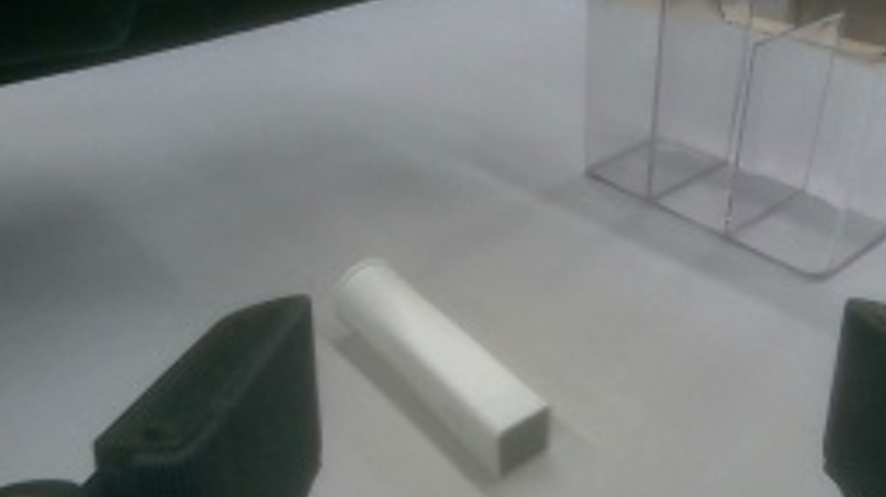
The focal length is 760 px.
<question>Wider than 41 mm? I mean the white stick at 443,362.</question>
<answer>no</answer>
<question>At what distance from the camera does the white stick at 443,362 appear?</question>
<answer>That's 22.5 cm.</answer>
